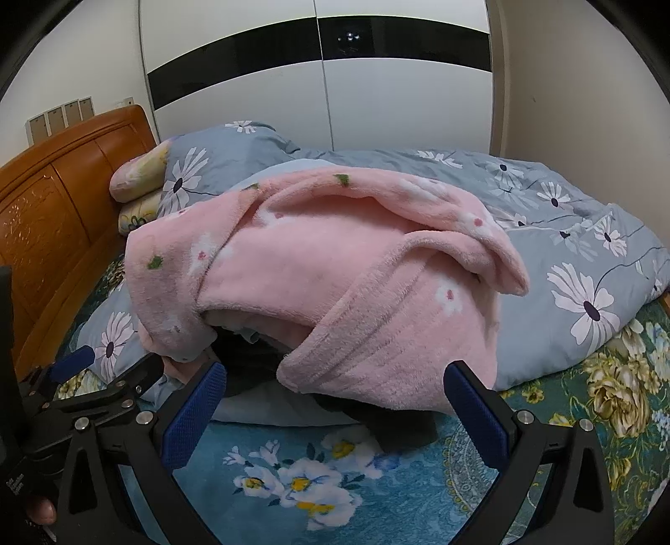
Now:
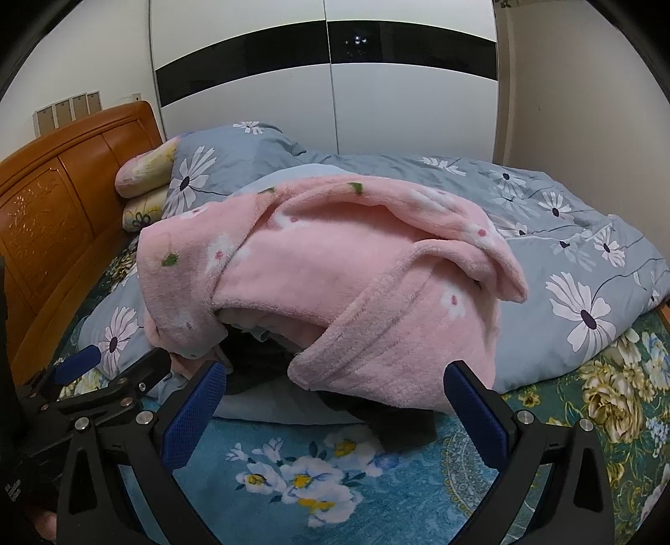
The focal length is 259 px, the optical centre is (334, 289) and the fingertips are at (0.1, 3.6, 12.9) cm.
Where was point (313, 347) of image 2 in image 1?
[300, 348]
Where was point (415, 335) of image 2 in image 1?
[406, 333]
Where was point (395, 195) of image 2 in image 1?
[384, 186]
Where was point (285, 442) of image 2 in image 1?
[282, 444]
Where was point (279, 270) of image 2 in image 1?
[262, 269]
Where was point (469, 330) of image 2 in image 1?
[465, 327]
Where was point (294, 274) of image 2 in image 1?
[277, 273]
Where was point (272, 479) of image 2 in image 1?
[270, 483]
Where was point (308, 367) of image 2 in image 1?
[296, 369]
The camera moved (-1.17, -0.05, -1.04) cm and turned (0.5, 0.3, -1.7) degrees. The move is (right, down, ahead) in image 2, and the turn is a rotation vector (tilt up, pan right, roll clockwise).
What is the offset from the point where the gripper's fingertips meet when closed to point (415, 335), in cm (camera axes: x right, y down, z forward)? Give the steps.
Same point in image 1: (406, 333)
Lens distortion: small
With the camera's turn undone = (406, 333) rotated by (-0.5, -0.3, 1.7) degrees = (403, 337)
Shift in x = 403 - 415 = -12 px
Pixels from centre = 403 - 334 = 69 px
Depth = (focal length * move right - pixels from centre * move ahead) / shift = (259 * (-1.17) - 69 * (-1.04)) / (-12) = (-303.03 - (-71.76)) / (-12) = -231.27 / (-12) = 19.3 cm
Right of the camera ~ 6.3 cm
Down from the camera ~ 3.6 cm
From the fingertips = (right, down, depth) - fingertips = (6.3, 3.6, 19.3) - (0.1, 3.6, 12.9) = (6.2, 0.0, 6.4) cm
Between the fingers? no
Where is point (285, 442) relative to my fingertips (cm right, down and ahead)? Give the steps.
Same point in image 1: (282, 444)
Lens distortion: too large to triangulate
Depth ~ 29.4 cm
Right of the camera ~ -6.4 cm
Down from the camera ~ 20.2 cm
From the fingertips = (right, down, depth) - fingertips = (-6.4, 20.2, 29.4) - (0.1, 3.6, 12.9) = (-6.5, 16.6, 16.5) cm
Between the fingers? no
